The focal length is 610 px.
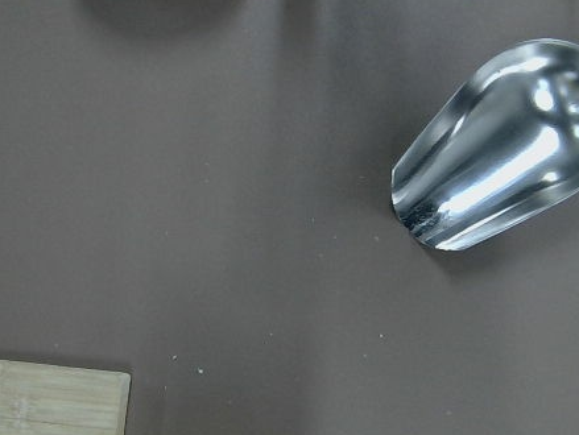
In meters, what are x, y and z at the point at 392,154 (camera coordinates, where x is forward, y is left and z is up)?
(0.415, -0.070, 0.043)

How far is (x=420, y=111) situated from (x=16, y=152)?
0.943 feet

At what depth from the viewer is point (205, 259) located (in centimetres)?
41.2

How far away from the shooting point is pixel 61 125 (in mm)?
443

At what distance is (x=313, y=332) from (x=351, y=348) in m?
0.027

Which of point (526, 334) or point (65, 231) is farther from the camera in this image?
point (65, 231)

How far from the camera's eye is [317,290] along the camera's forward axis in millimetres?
401

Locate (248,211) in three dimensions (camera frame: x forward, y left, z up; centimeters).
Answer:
(41.6, 2.8, 0.4)

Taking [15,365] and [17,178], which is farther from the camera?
[17,178]

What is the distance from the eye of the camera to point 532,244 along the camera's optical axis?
393 millimetres

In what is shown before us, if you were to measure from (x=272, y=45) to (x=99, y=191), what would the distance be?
160mm

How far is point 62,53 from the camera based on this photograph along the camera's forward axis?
1.492 feet

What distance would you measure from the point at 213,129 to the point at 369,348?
185 millimetres

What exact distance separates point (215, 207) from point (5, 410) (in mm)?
186

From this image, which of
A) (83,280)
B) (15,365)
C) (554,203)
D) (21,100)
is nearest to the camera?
(554,203)

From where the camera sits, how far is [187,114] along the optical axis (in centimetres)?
43.5

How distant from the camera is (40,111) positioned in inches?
17.58

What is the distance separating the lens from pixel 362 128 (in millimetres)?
421

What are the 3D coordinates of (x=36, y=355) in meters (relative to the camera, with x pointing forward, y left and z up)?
(0.408, 0.170, -0.093)

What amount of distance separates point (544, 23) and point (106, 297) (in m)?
0.354

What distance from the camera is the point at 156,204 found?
423 mm

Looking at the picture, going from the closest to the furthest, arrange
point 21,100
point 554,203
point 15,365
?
point 554,203 → point 15,365 → point 21,100

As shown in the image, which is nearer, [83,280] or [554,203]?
[554,203]
